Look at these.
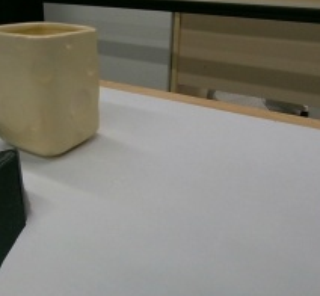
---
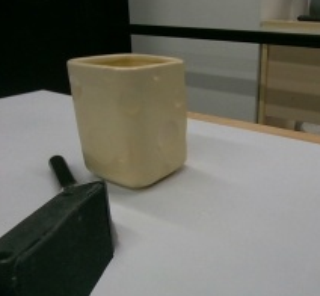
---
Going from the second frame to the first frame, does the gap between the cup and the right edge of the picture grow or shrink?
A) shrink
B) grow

B

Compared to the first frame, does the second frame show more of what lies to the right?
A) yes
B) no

B

